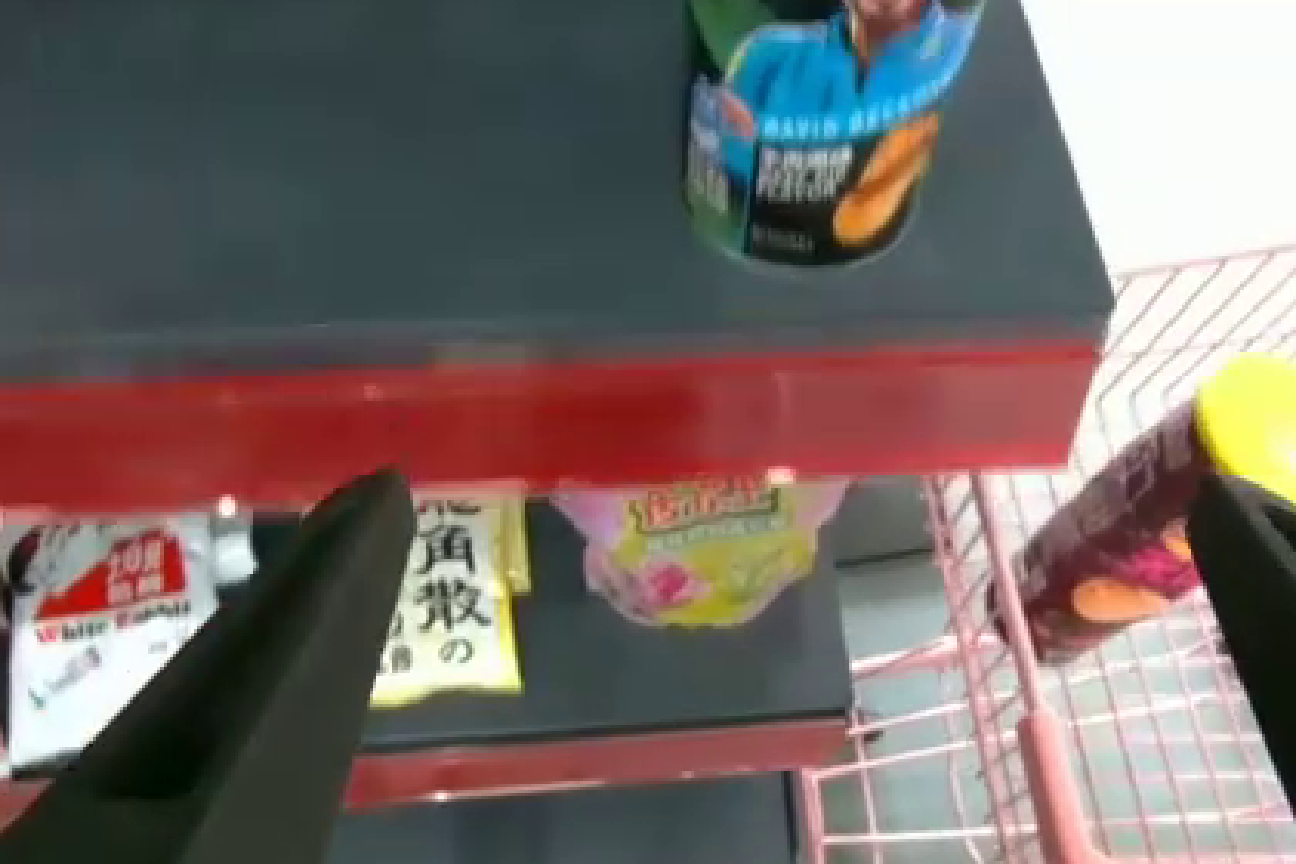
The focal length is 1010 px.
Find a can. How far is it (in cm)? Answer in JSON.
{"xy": [828, 57], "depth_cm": 20.2}
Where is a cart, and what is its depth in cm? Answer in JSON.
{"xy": [1047, 816], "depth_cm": 41.5}
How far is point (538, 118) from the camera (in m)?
0.281
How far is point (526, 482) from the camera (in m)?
0.274
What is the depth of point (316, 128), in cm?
27.5
